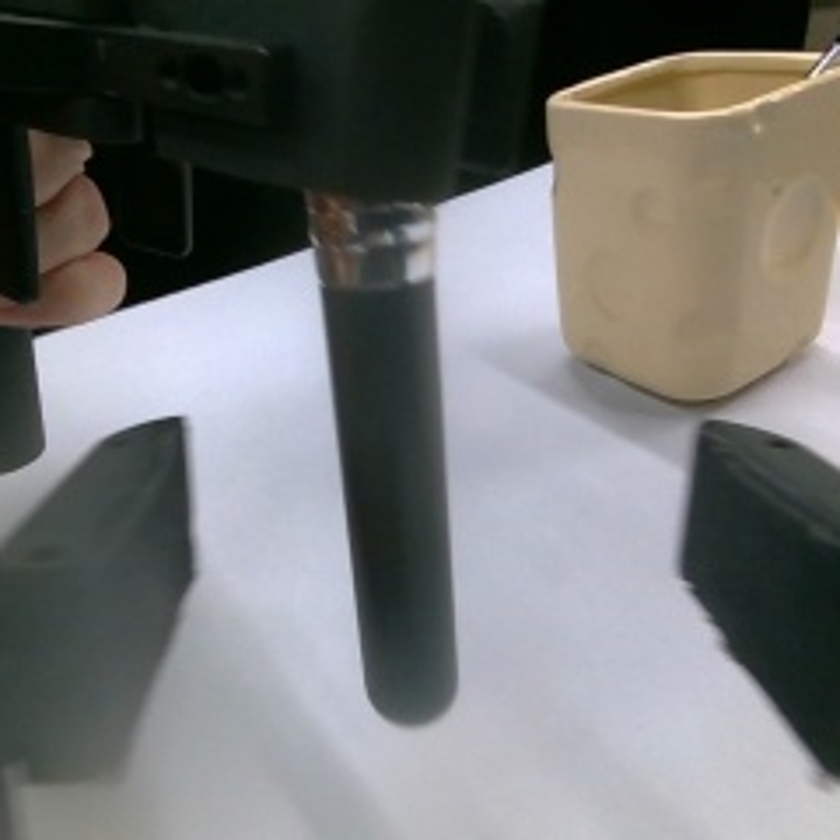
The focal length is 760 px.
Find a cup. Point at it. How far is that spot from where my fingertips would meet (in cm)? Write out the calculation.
Where the fingertips would meet: at (429, 463), depth ≈ 11.2 cm
Cup: at (698, 138), depth ≈ 22.7 cm
Forward = object depth - fingertip depth = 22.7 - 11.2 = 11.5 cm
Right of the fingertips ≈ 9.0 cm
Down from the fingertips ≈ -9.1 cm
Total distance = √(forward² + right² + down²) = √(11.5² + 9.0² + (-9.1)²) = 17.2 cm
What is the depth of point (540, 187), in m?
0.54
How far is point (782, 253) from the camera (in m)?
0.26
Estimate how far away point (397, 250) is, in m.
0.10
